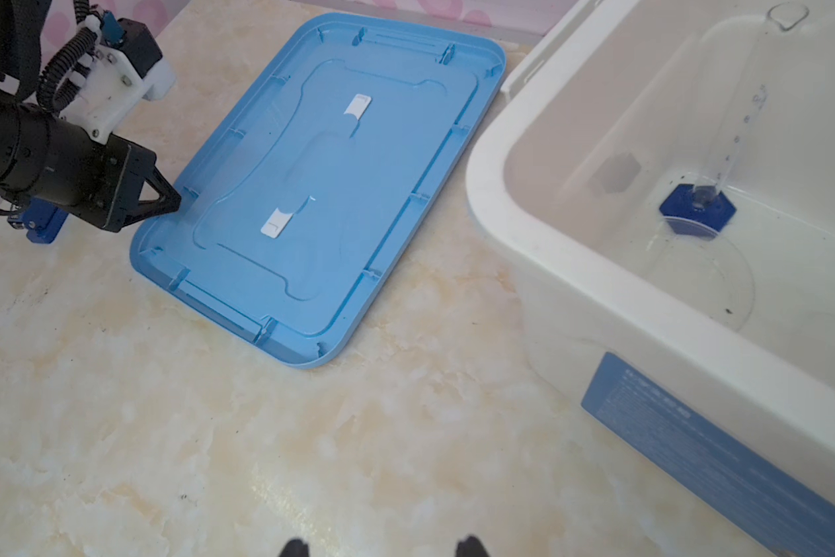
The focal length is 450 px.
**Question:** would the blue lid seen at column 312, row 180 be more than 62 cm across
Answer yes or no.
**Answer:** no

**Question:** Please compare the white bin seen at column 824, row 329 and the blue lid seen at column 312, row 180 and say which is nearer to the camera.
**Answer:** white bin

